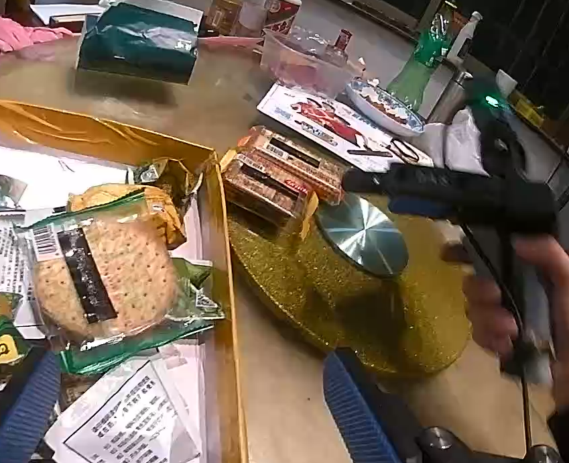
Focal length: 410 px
Question: As seen in the photo, which lies farther from the camera: point (444, 378) or point (427, 245)?
Answer: point (427, 245)

Question: Point (481, 337) or point (342, 325), which one's closer?
Answer: point (481, 337)

Question: Estimate depth: point (47, 247).
Answer: about 18.3 centimetres

Question: How far is it from point (47, 247) over to point (479, 88)?
Answer: about 28.5 centimetres

Question: Calculate the distance from point (444, 378) to point (481, 337).
Answer: about 12.5 centimetres

